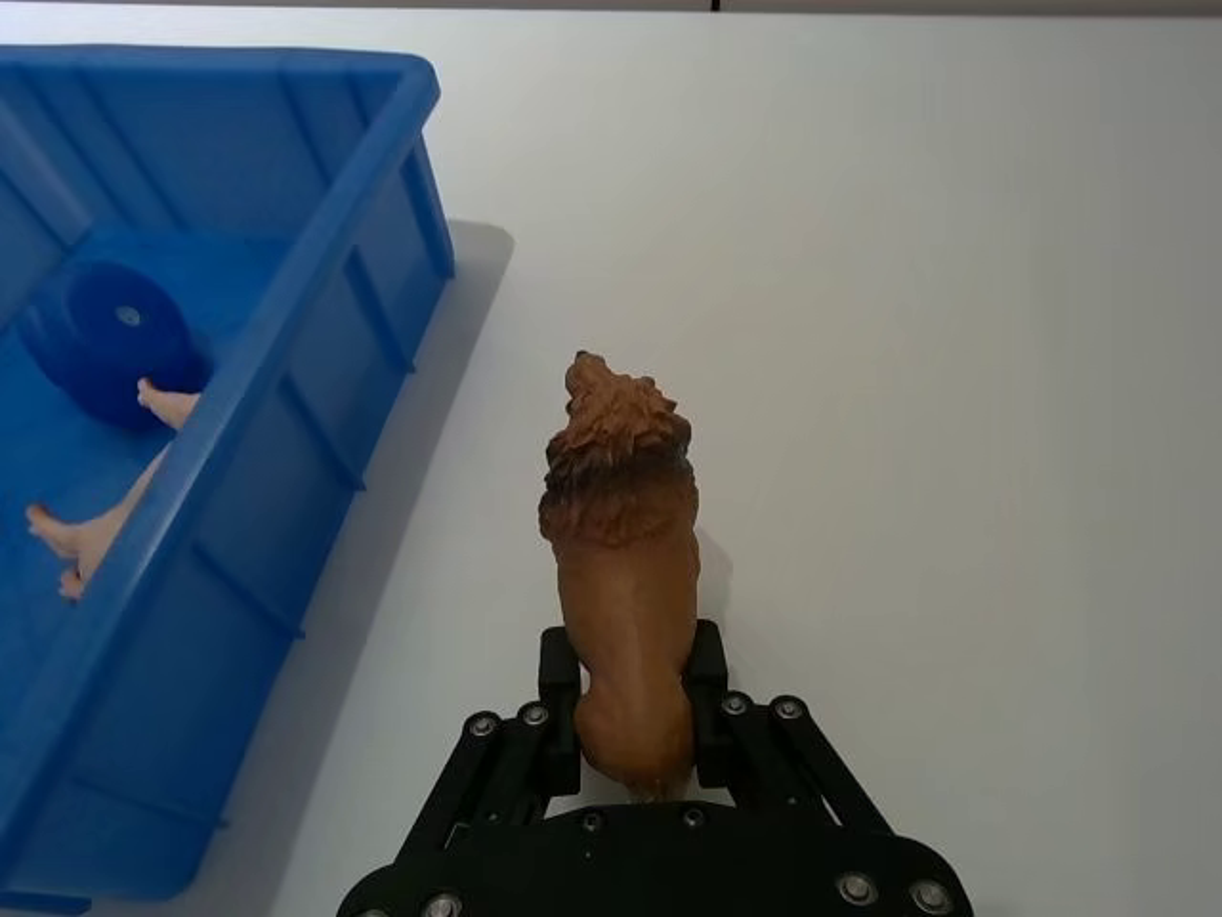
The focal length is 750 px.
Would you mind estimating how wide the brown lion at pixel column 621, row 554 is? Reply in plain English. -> 31 millimeters wide.
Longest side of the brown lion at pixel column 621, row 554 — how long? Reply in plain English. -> Roughly 86 millimeters.
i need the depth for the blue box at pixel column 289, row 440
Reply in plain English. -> The camera is 184 millimeters from the blue box at pixel column 289, row 440.
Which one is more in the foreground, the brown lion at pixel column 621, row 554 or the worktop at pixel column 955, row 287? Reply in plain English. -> The brown lion is nearer.
